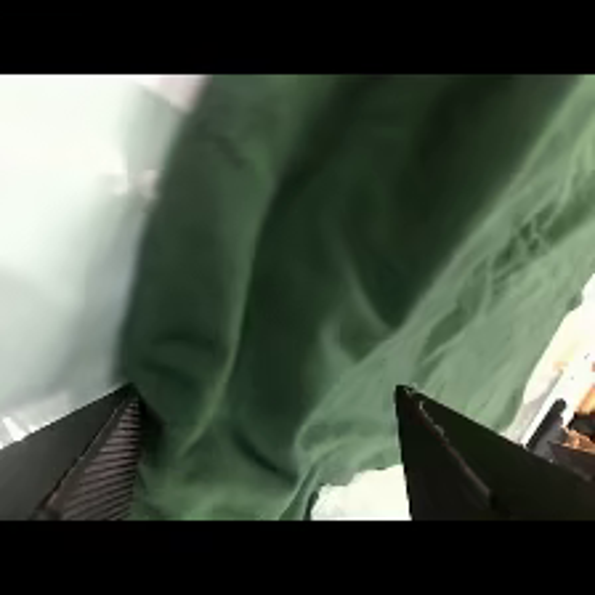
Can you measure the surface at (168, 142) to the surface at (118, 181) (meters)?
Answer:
0.016 meters
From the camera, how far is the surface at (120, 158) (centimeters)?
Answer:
14.1 centimeters
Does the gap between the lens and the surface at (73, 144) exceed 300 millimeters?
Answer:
no
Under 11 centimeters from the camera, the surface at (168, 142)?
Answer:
no
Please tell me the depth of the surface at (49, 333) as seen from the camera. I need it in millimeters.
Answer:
149 millimeters
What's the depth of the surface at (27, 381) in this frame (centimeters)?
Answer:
15.1 centimeters
